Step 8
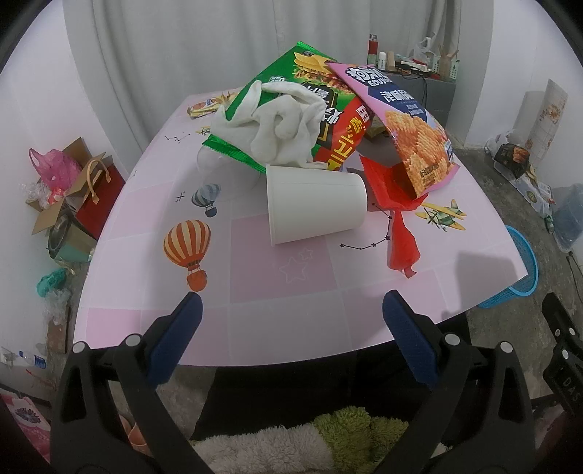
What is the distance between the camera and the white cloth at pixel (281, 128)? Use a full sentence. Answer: The white cloth at pixel (281, 128) appears at a camera distance of 19.9 cm.
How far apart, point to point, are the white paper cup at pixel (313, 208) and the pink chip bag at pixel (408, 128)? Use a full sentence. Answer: The distance from the white paper cup at pixel (313, 208) to the pink chip bag at pixel (408, 128) is 16.9 cm.
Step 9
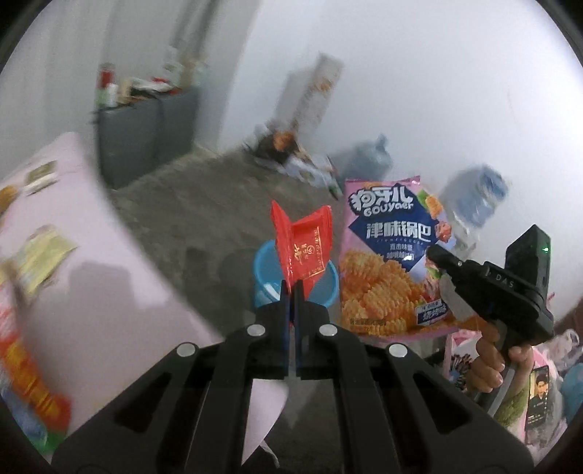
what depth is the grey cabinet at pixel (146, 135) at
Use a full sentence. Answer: From the lens, the grey cabinet at pixel (146, 135) is about 81.8 cm away.
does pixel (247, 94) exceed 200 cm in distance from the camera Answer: No.
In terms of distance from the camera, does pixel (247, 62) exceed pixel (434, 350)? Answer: Yes.
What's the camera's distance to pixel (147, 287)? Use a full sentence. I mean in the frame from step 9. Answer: Seen from the camera, pixel (147, 287) lies at a depth of 20.0 cm.
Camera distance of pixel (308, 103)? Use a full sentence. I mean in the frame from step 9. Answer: The scene depth at pixel (308, 103) is 124.9 cm.
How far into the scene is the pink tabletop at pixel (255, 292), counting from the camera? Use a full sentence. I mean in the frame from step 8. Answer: The pink tabletop at pixel (255, 292) appears at a camera distance of 19.7 cm.
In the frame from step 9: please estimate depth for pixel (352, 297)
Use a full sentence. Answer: As far as I can tell, pixel (352, 297) is 22.6 cm from the camera.
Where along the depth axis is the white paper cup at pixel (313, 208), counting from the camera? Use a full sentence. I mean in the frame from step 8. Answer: The camera sees the white paper cup at pixel (313, 208) at a depth of 19.2 cm.
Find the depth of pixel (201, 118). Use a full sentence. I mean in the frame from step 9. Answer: Relative to the camera, pixel (201, 118) sits at a depth of 117.1 cm.
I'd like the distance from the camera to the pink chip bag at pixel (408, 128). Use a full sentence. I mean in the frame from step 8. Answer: The pink chip bag at pixel (408, 128) lies at roughly 22.8 cm from the camera.
